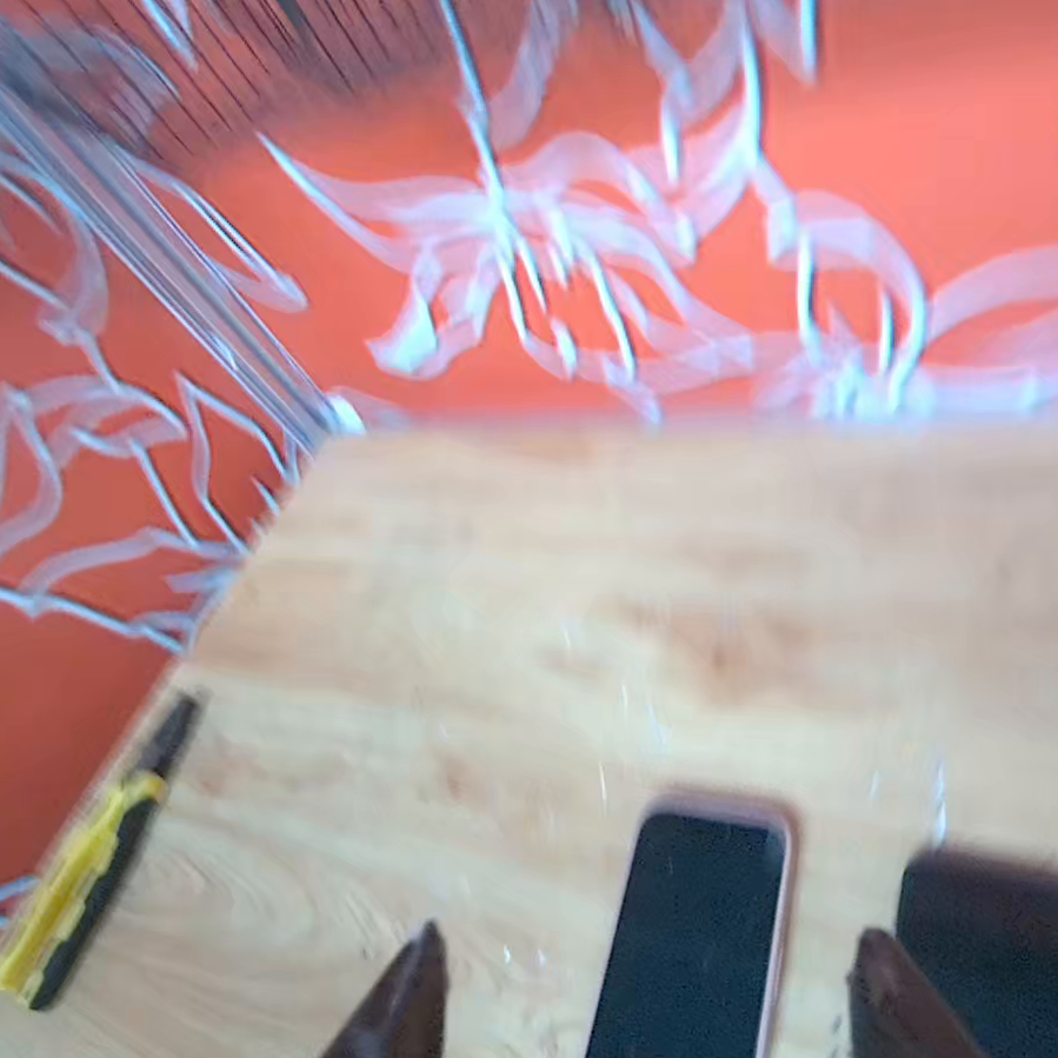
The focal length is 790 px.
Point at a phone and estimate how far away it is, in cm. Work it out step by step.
Pixel: (677, 1042)
Edge pixels: (596, 1013), (765, 1038)
Size in pixels = sqrt((765 - 596)^2 + (1038 - 1013)^2) = 171 px
Actual size ≈ 7.2 cm
Depth = focal length * actual size / size in pixels = 790 * 7.2 / 171 = 33.3 cm
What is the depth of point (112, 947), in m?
0.458
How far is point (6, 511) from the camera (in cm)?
54.0
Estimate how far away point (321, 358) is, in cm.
67.2
